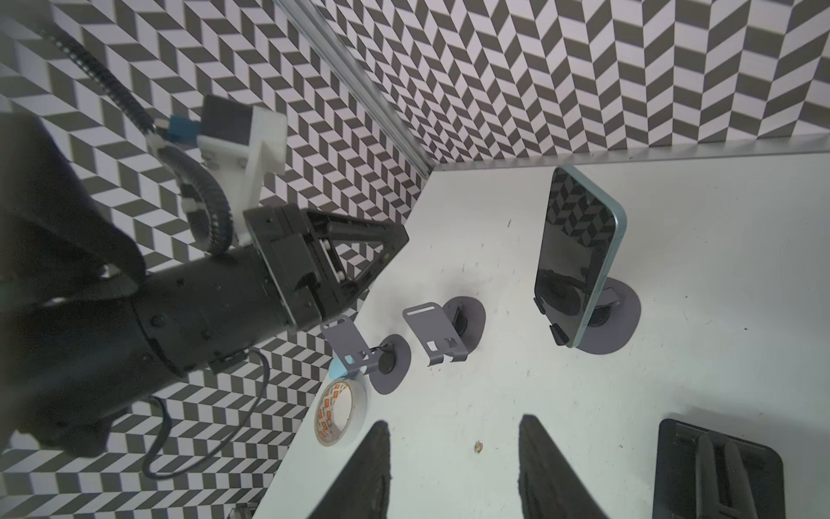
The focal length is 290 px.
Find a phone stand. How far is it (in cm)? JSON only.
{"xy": [621, 319], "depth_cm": 30.0}
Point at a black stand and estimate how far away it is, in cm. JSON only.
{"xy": [719, 472], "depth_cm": 18.7}
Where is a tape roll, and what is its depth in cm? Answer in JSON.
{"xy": [338, 413], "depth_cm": 47.3}
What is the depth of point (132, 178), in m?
0.37
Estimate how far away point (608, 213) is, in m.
0.17
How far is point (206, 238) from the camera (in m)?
0.17
